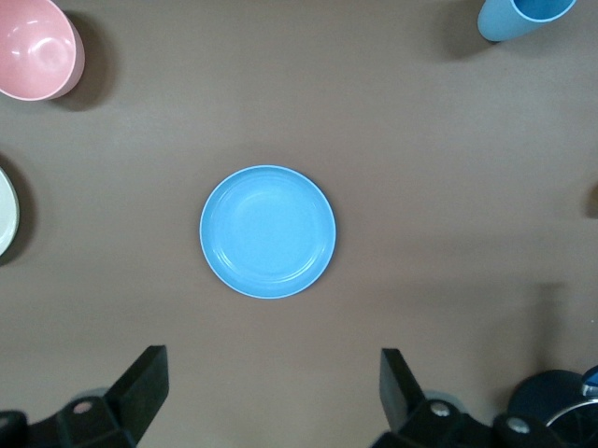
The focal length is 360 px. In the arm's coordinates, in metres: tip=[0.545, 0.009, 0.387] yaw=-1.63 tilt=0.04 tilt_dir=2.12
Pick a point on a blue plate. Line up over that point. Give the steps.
Blue plate: at (266, 224)
Going straight down, the gripper lands at: (300, 229)
Offset right in the image ≈ -0.051 m
Offset up in the image ≈ 0.008 m
Image right, in the arm's axes = (cos(yaw), sin(yaw)) = (cos(-1.63), sin(-1.63)) = (-0.059, -0.998)
Image up, in the arm's axes = (-sin(yaw), cos(yaw)) = (0.998, -0.059)
Move = offset right × image right + offset up × image up = -0.051 × (-0.059, -0.998) + 0.008 × (0.998, -0.059) = (0.011, 0.050) m
Target = tip + move = (0.545, 0.009) + (0.011, 0.050) = (0.556, 0.059) m
Length of the move = √(0.011² + 0.050²) = 0.051 m
Already lined up (within 0.02 m)? 0.051 ≥ 0.02, so no
